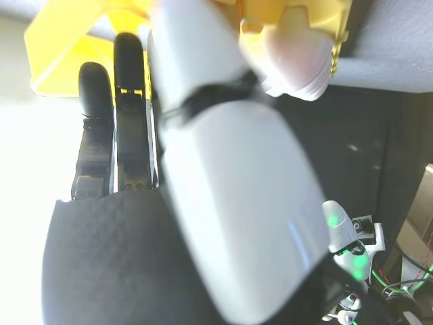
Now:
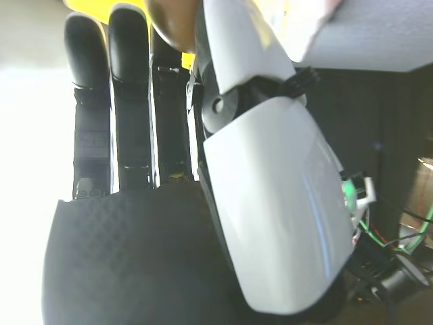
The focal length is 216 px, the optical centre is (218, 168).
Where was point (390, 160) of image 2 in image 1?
[392, 176]
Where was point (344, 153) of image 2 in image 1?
[346, 169]
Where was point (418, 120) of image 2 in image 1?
[423, 136]
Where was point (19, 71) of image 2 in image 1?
out of view
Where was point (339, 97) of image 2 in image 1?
[343, 112]
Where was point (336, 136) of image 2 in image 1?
[339, 152]
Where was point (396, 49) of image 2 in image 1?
[412, 78]
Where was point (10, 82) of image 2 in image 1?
out of view
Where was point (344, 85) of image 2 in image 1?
[350, 100]
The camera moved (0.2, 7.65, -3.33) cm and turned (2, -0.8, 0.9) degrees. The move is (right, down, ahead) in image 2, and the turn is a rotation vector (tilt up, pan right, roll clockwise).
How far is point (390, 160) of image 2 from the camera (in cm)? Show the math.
Same point in image 1: (392, 176)
Lens distortion: too large to triangulate
Depth by eye ≈ 78.5 cm
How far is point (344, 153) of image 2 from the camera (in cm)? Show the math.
Same point in image 1: (346, 169)
Lens distortion: small
With the camera's turn undone = (346, 169) rotated by (-2, 0.8, -0.9) degrees = (350, 175)
Parallax in y = 175 − 153 = 22 px
Pixels from centre = 175 − 168 = 7 px
Depth = (focal length × move down − pixels from centre × move ahead) ÷ parallax = (216 × 7.65 − 7 × (-3.33)) ÷ 22 = (1652.4 − (-23.31)) ÷ 22 = 1675.71 ÷ 22 = 76.2 cm
